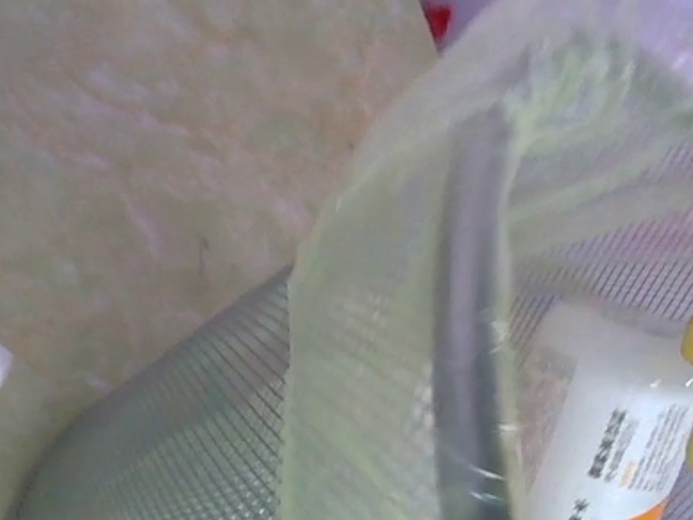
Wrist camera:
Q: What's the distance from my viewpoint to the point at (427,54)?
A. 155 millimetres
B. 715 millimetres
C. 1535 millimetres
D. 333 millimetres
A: B. 715 millimetres
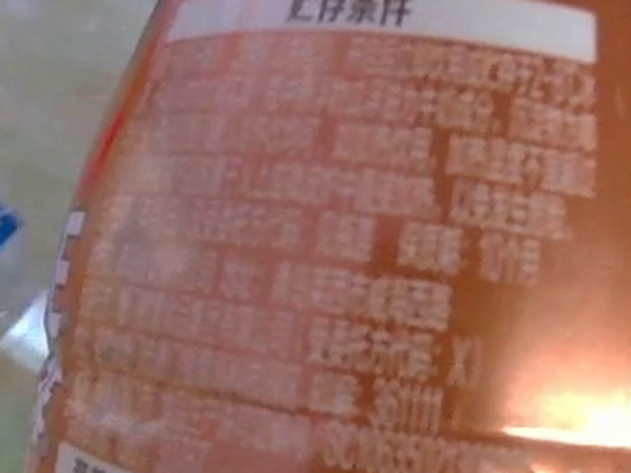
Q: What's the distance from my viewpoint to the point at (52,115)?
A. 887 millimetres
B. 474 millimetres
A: B. 474 millimetres
